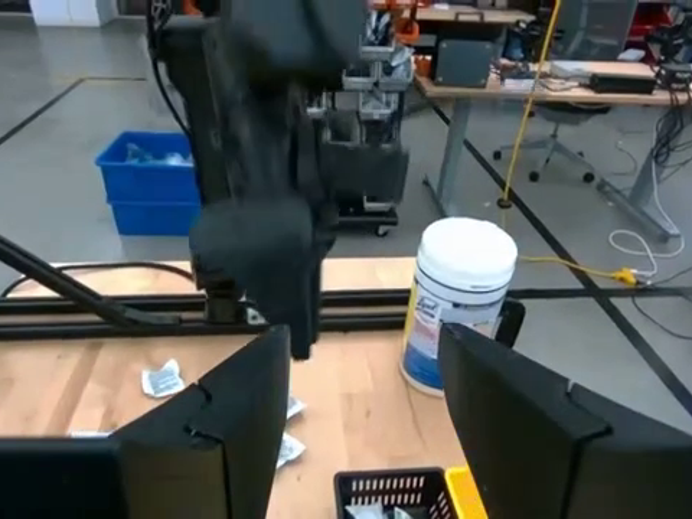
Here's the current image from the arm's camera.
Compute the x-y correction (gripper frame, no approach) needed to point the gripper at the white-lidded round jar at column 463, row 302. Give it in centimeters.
The gripper should go 15.1 cm right and 16.8 cm down.
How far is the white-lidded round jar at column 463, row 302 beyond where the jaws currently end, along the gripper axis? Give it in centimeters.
Roughly 37.5 cm ahead of the tips.
